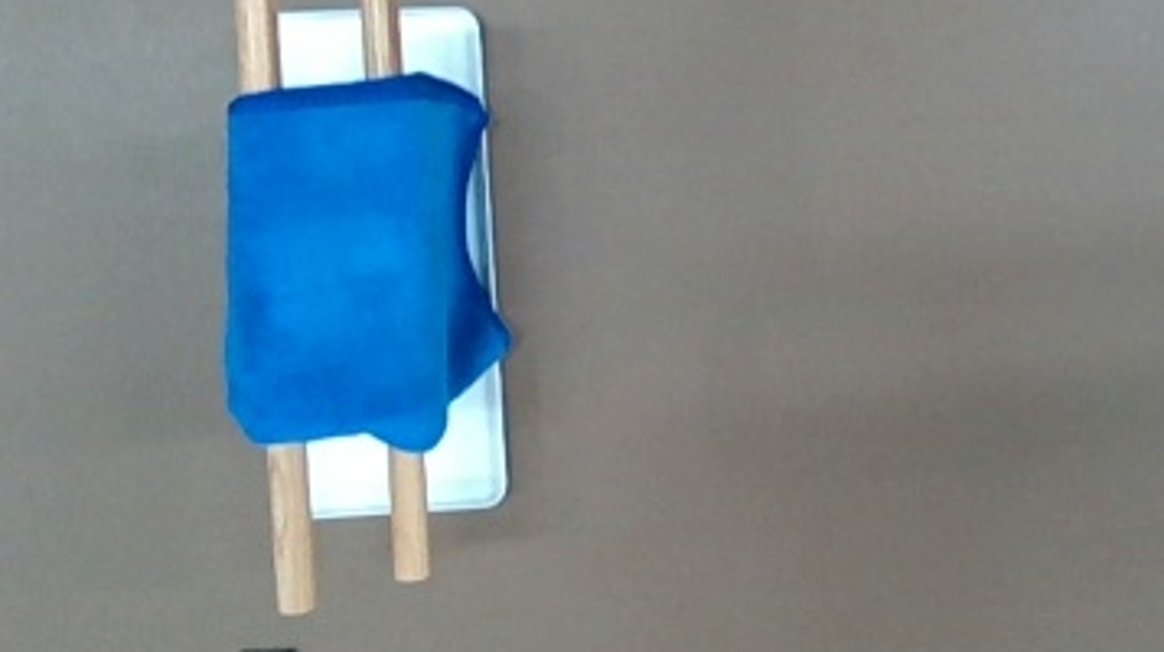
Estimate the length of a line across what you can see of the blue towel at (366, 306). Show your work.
Actual size ≈ 13.5 cm
Edges: (366, 83), (366, 431)
Size in the image = 431 - 83 = 348 px
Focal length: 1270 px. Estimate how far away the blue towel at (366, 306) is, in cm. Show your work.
Distance from the camera = focal length · actual size / size in the image = 1270 · 13.5 / 348 = 49.3 cm
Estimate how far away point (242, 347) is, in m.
0.472
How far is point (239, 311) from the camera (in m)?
0.471
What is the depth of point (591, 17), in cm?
61.3
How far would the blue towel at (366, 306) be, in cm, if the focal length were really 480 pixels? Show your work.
Distance from the camera = focal length · actual size / size in the image = 480 · 13.5 / 348 = 18.6 cm
